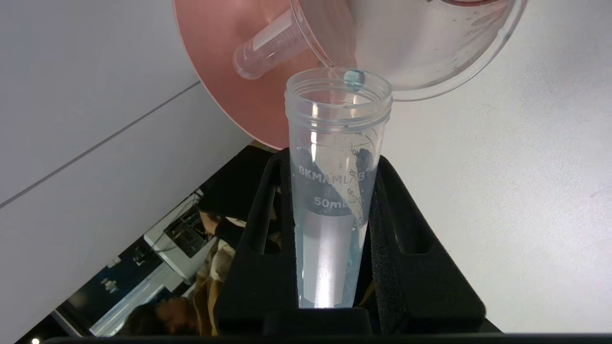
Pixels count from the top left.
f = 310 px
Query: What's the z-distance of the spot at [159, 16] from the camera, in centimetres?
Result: 30
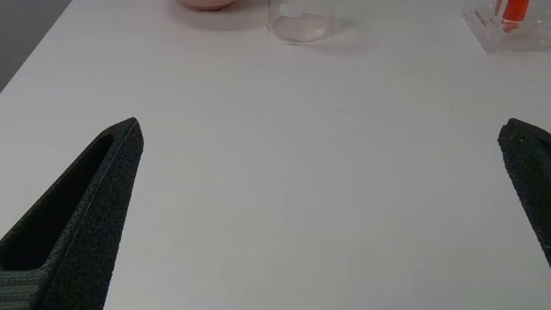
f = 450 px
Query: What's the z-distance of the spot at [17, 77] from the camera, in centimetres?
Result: 45
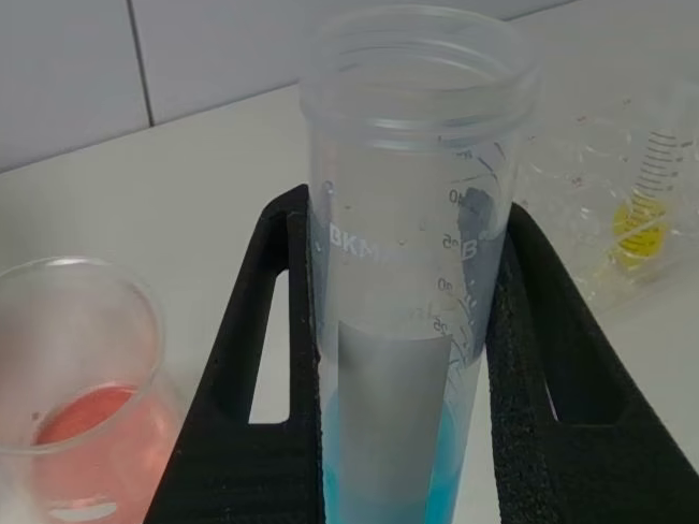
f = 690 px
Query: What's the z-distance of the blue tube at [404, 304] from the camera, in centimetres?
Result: 11
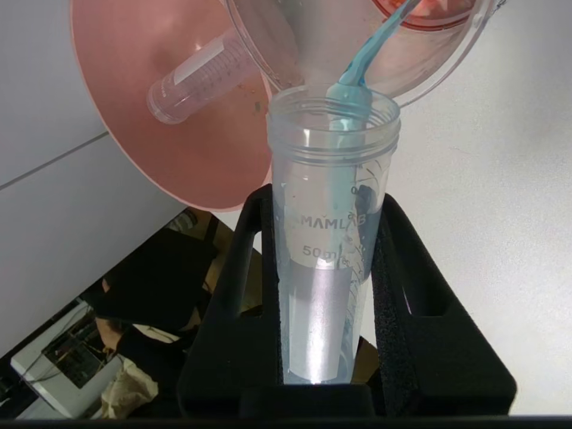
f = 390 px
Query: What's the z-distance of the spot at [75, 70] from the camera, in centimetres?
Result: 33
